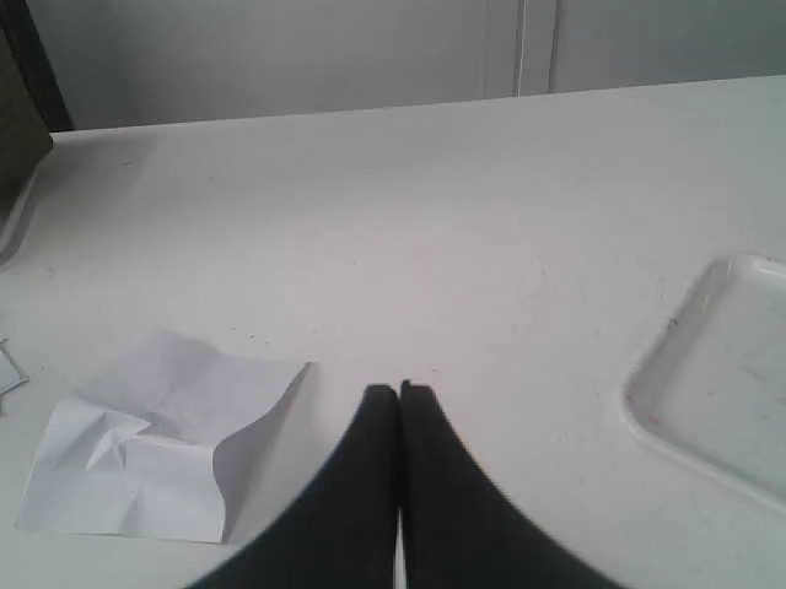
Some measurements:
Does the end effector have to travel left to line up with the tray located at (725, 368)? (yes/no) no
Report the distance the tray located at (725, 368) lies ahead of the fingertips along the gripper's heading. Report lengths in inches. It's 7.9 inches.
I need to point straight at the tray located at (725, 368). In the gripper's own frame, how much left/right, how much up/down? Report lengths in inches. It's 7.3 inches right and 4.0 inches down.
